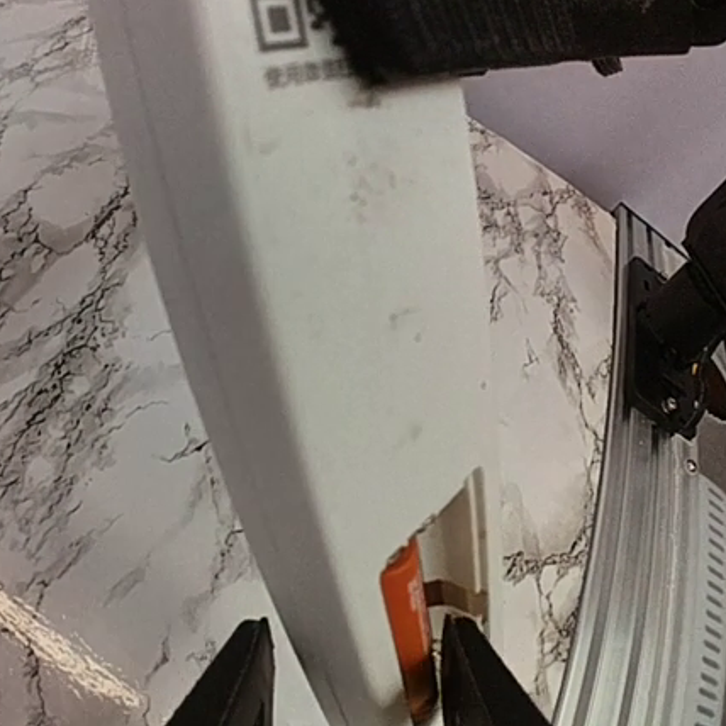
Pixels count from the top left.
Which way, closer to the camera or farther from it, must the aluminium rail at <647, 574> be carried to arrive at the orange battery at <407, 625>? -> closer
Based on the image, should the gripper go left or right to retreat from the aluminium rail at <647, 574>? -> left
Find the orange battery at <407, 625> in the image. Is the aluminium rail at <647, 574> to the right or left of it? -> right
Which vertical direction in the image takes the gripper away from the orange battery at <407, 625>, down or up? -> down
